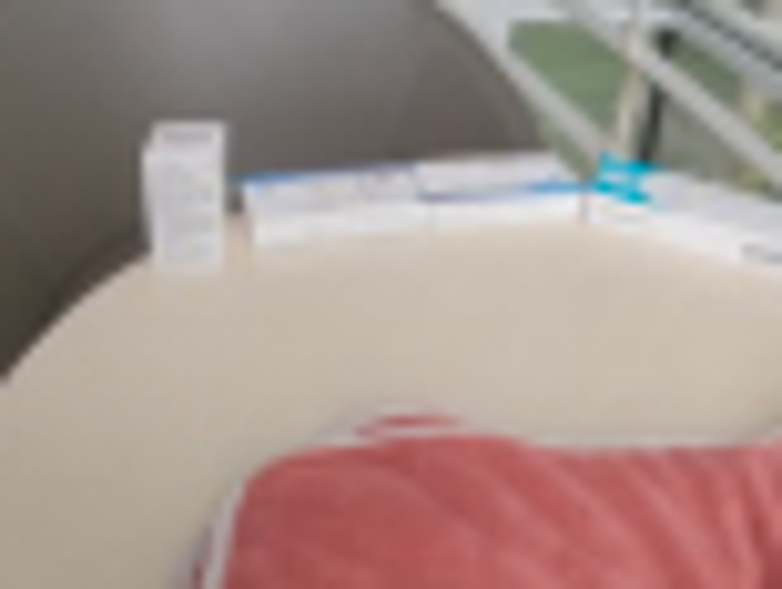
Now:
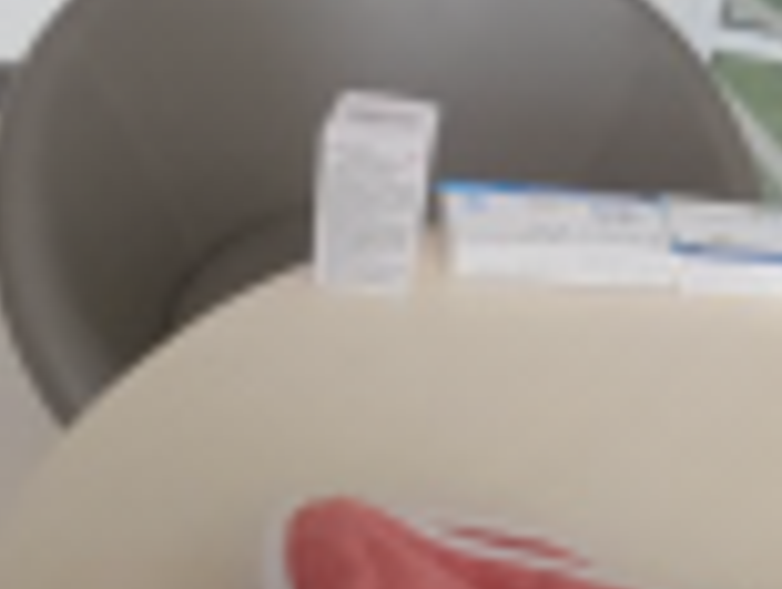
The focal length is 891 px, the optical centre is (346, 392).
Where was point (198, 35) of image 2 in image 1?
[35, 88]
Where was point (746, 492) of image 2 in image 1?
[485, 358]
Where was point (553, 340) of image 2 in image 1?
[335, 280]
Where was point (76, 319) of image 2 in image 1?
out of view
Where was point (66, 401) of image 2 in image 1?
out of view
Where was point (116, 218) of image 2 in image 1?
out of view
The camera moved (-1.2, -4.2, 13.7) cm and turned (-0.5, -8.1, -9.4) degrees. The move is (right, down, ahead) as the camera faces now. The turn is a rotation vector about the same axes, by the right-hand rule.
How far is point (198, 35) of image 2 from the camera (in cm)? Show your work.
In image 1: (35, 88)
Lens distortion: too large to triangulate
Estimated depth ≈ 89.3 cm
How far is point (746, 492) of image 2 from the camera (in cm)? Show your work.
In image 1: (485, 358)
Lens distortion: too large to triangulate
Estimated depth ≈ 30.8 cm
